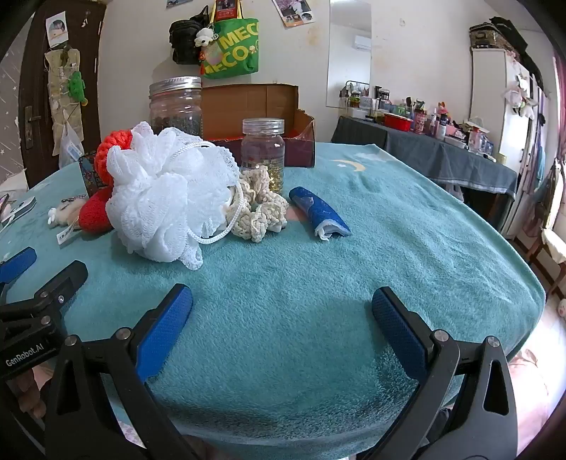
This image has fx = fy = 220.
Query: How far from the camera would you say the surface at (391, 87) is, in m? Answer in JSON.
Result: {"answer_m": 1.150}
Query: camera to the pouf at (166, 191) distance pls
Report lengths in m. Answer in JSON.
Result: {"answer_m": 0.101}
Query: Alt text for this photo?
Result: A robot gripper reaches over a teal-covered table holding a white mesh pouf, jars and other small items in a cluttered room.
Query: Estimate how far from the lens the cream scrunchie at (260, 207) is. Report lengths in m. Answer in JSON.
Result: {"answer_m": 0.153}
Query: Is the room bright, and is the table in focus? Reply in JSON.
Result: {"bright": true, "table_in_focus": true}
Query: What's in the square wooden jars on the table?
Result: The jars are round and clear, not square and wooden, and they hold small dark or greenish bits.
